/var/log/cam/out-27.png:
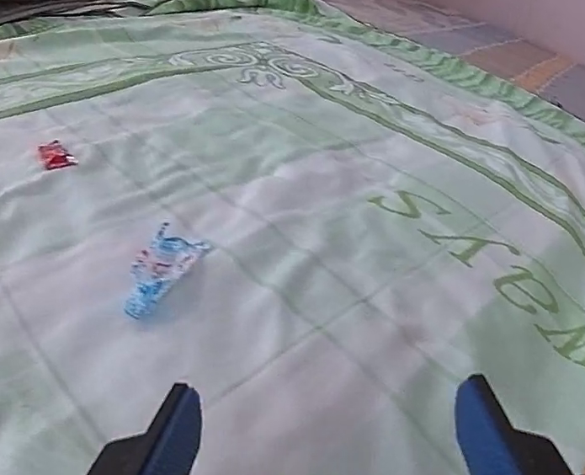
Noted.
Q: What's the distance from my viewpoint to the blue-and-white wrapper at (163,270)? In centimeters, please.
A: Its depth is about 29.8 centimetres.
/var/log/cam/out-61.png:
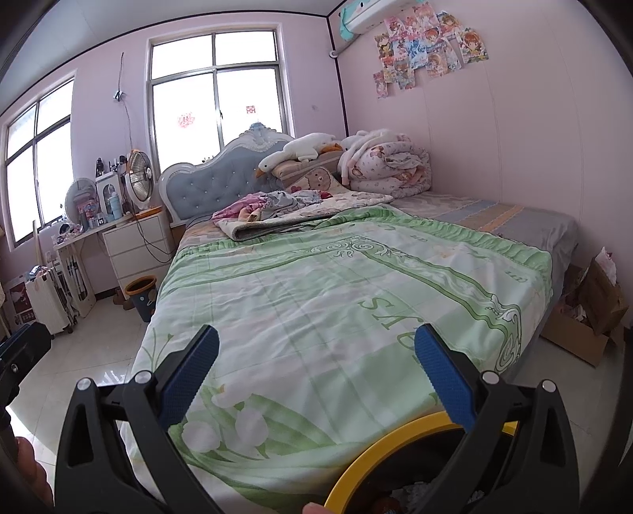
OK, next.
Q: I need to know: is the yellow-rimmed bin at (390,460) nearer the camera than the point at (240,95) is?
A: Yes.
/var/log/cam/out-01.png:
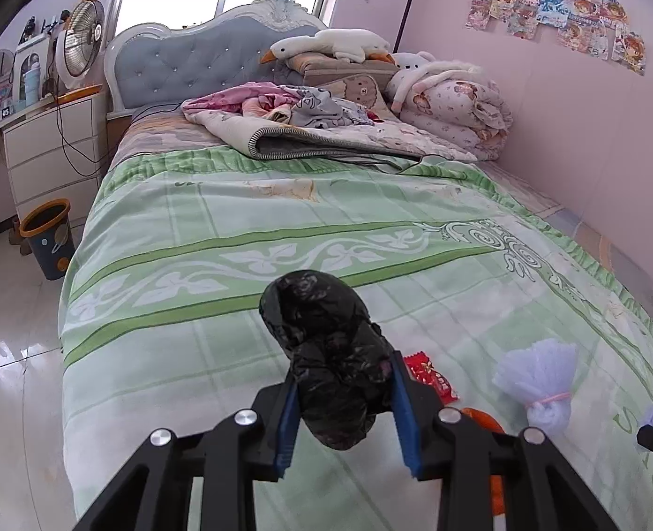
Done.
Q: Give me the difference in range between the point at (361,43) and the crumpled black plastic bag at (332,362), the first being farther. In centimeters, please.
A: By about 118.3 centimetres.
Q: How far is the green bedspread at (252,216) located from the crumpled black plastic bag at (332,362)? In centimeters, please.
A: Straight line: 25.6 centimetres.
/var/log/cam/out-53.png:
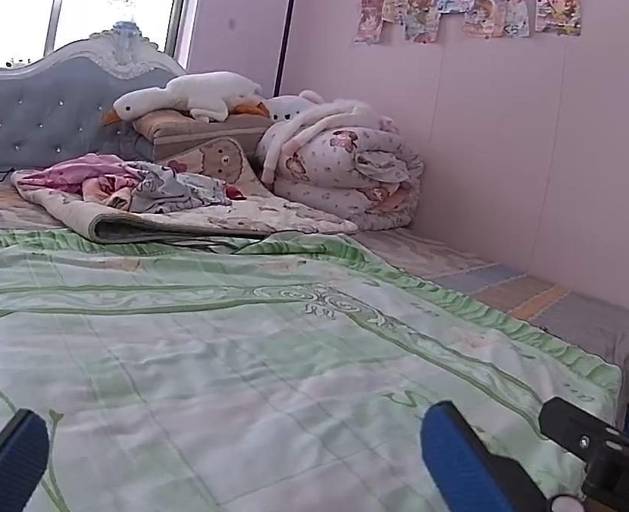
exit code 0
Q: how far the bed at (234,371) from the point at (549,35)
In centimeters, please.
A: It comes to 184.7 centimetres.
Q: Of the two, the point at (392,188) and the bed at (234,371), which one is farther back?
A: The point at (392,188) is more distant.
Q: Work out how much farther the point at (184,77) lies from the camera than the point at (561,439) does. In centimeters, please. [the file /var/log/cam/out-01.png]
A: 107.3 centimetres farther.
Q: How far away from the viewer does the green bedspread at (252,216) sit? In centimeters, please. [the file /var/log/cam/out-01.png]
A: Looks like 32.4 centimetres.
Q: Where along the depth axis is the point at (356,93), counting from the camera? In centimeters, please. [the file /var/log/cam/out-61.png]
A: The camera is 218.3 centimetres from the point at (356,93).
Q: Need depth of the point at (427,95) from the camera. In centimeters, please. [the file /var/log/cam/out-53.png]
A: It's 207.3 centimetres away.
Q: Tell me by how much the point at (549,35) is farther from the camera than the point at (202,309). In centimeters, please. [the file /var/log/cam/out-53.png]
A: Looks like 90.0 centimetres.
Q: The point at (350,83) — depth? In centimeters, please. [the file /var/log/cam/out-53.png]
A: About 242.0 centimetres from the camera.
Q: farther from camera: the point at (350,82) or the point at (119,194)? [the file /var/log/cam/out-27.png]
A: The point at (350,82) is the more distant one.
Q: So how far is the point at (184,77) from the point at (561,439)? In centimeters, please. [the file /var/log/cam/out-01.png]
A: Estimated: 190.2 centimetres.
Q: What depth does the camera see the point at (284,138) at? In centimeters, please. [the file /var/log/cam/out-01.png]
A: Somewhere near 54.8 centimetres.
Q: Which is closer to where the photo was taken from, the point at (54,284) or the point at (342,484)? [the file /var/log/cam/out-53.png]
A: The point at (342,484) is in front.
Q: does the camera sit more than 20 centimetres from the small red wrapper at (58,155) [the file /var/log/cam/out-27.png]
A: Yes.
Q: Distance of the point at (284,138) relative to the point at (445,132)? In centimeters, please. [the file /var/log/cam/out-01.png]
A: Best guess: 98.3 centimetres.
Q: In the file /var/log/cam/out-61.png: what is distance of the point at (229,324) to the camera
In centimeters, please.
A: Roughly 42.4 centimetres.
